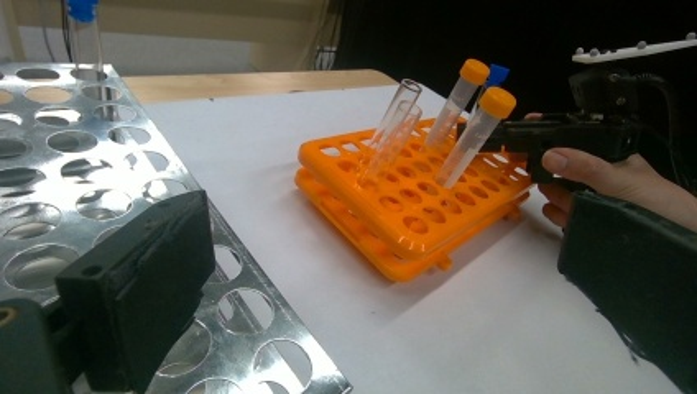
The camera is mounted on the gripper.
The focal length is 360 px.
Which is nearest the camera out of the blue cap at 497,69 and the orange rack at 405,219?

orange rack

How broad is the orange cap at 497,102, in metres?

0.020

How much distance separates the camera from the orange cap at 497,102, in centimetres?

22.7

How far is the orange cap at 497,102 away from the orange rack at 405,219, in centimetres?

9.5

